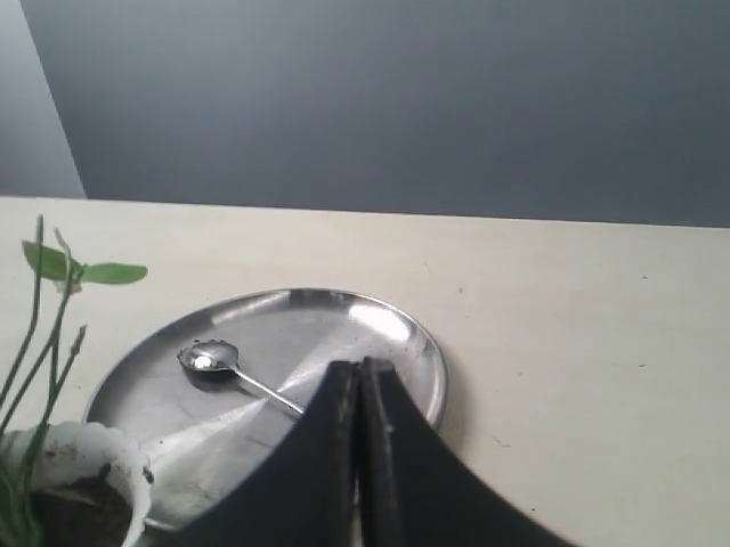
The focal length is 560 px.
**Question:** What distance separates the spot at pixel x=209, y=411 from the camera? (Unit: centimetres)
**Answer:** The depth is 41.1cm.

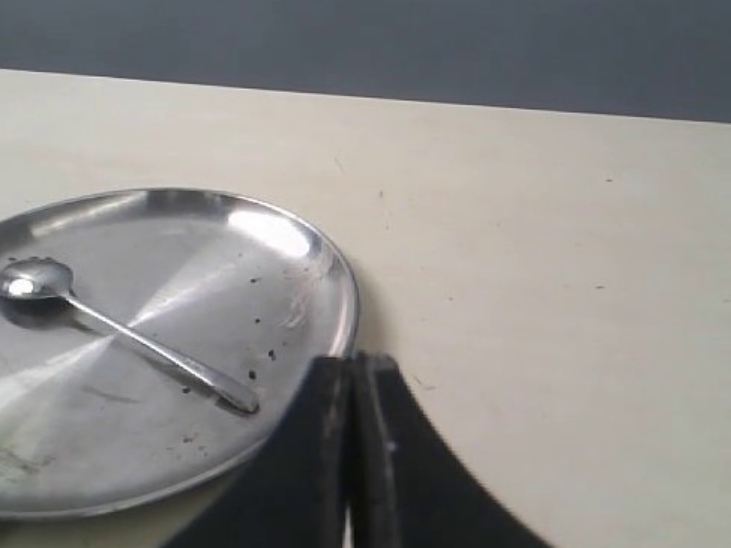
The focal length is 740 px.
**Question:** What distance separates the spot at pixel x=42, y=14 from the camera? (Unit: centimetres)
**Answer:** The depth is 101.4cm.

